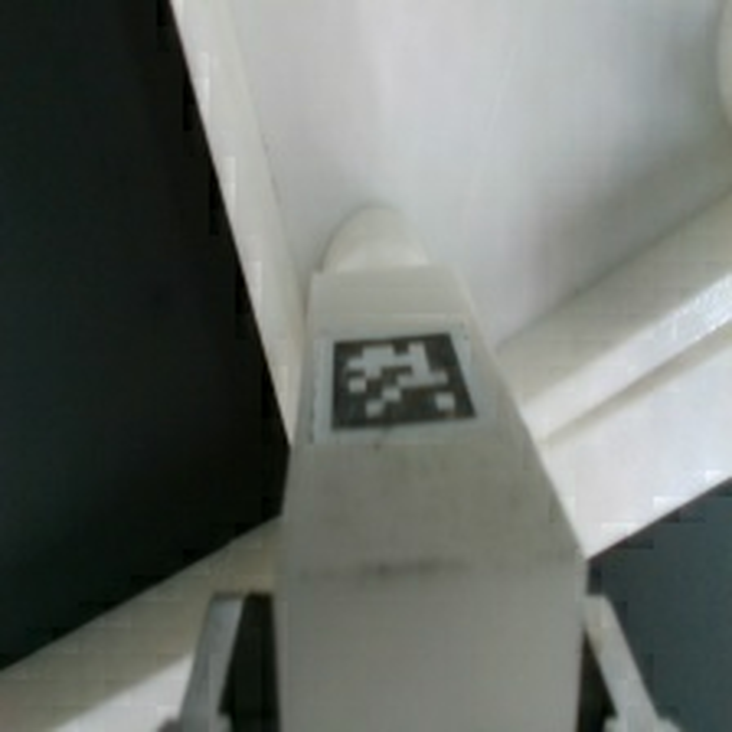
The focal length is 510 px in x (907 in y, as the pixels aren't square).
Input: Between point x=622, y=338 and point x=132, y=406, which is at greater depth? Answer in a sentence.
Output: Point x=132, y=406 is further away.
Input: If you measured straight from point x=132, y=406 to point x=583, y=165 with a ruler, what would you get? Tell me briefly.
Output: Roughly 0.134 meters.
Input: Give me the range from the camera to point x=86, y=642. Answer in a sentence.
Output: It's about 0.158 meters away.
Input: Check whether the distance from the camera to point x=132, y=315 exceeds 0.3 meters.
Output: no
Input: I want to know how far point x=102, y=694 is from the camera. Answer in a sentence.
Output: It's 0.138 meters away.
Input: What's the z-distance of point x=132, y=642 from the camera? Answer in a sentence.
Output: That's 0.149 meters.
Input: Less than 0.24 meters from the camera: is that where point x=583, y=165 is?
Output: yes
